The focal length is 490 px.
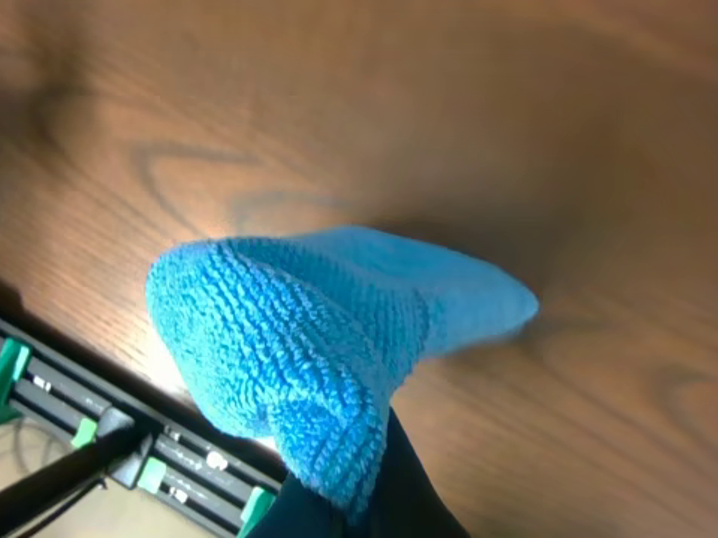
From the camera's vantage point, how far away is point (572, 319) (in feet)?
1.122

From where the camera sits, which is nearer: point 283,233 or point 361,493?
point 361,493

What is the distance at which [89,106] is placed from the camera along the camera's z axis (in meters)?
0.391

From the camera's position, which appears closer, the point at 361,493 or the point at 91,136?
the point at 361,493

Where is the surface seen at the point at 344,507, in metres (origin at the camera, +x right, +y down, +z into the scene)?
(-0.002, 0.031, 0.062)

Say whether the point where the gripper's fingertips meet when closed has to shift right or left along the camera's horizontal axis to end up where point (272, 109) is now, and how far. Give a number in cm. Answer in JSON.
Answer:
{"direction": "left", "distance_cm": 6.4}

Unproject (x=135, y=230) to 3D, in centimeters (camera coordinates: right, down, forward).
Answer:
(-18.1, -3.1, 38.6)

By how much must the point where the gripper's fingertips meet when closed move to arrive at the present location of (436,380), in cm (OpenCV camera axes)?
(5.8, 4.6, 25.9)

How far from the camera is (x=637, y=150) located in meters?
0.336

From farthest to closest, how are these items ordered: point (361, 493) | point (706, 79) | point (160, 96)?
point (160, 96) → point (706, 79) → point (361, 493)

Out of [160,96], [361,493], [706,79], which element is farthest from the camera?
[160,96]

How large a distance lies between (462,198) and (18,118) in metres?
0.375

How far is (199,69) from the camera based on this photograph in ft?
1.243

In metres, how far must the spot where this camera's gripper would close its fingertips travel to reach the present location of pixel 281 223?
0.289

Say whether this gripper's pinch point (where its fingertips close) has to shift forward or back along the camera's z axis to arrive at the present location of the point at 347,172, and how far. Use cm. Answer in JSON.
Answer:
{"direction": "forward", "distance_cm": 26.8}

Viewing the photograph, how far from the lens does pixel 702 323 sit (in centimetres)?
33.1

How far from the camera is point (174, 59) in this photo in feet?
1.252

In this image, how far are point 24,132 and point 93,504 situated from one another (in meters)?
0.317

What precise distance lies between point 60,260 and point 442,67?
0.342 metres

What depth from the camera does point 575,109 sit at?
1.121ft

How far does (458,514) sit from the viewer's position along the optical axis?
1.158ft

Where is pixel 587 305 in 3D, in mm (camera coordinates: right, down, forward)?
(159, 26, 341)

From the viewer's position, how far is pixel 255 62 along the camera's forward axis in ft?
1.223

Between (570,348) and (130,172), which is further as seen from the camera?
(130,172)

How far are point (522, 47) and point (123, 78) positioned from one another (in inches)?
12.26

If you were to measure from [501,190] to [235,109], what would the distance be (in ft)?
0.693

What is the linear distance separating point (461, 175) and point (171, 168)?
0.226 meters
